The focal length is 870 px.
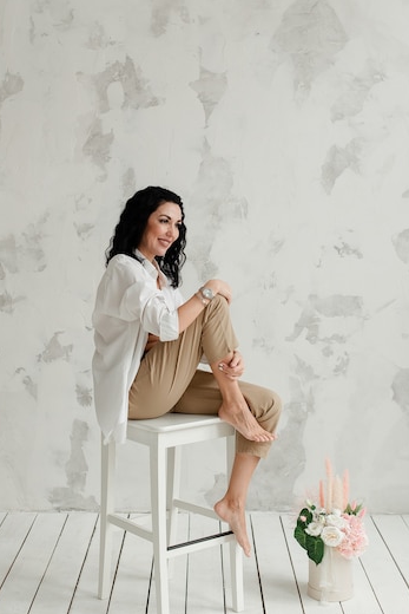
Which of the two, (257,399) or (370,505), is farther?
(370,505)

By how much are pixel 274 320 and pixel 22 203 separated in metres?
1.08

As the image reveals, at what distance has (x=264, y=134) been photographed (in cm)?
337

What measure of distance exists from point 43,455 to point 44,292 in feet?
2.12

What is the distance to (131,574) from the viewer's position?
9.14 ft

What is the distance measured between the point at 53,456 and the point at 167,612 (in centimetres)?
119

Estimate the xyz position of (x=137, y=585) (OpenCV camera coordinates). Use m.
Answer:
(-0.21, 0.86, 2.70)

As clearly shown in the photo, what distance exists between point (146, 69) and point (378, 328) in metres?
1.36

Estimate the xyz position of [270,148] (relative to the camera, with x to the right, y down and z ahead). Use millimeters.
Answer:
(257, -617, 3376)

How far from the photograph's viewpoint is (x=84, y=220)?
11.1 feet

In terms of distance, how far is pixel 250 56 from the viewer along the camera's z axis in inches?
132

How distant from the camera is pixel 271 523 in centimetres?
333

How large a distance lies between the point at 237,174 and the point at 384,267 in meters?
0.68

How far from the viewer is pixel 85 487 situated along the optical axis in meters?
3.46

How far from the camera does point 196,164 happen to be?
337cm

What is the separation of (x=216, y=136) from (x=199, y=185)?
0.20m

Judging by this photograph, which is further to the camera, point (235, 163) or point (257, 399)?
point (235, 163)

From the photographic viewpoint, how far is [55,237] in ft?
11.1

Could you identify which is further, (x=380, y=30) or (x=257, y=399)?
(x=380, y=30)

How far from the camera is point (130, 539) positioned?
312 cm

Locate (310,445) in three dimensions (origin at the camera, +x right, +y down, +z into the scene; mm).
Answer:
(421, 550, 3469)
